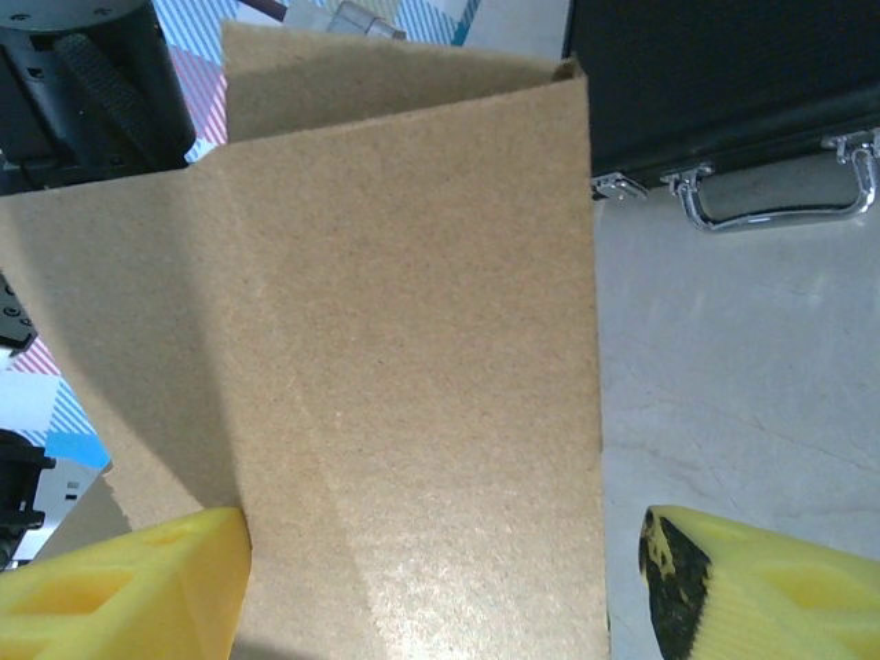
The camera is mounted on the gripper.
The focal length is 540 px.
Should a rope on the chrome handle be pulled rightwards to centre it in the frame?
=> no
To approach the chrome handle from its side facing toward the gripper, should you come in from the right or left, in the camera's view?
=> left
